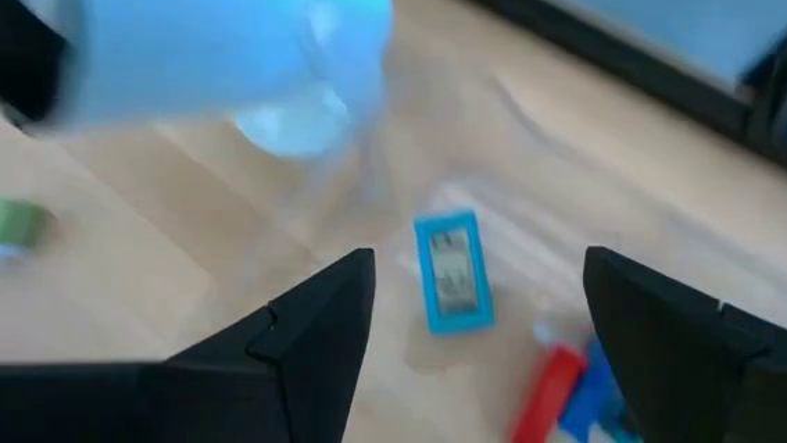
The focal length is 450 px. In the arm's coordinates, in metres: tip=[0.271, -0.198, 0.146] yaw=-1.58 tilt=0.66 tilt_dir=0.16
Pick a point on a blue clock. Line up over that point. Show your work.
Blue clock: pixel (454, 272)
Where the gripper would land: (496, 300)
Offset right in the picture ≈ -0.022 m
Offset up in the picture ≈ 0.015 m
Picture right, in the arm's axes = (cos(yaw), sin(yaw)) = (cos(-1.58), sin(-1.58)) = (-0.009, -1.000)
Picture up, in the arm's axes = (-sin(yaw), cos(yaw)) = (1.000, -0.009)
Move = offset right × picture right + offset up × picture up = -0.022 × (-0.009, -1.000) + 0.015 × (1.000, -0.009) = (0.015, 0.022) m
Target = tip + move = (0.271, -0.198) + (0.015, 0.022) = (0.286, -0.176) m
Length of the move = √(0.015² + 0.022²) = 0.027 m
Already lined up (within 0.02 m)? 0.027 ≥ 0.02, so no
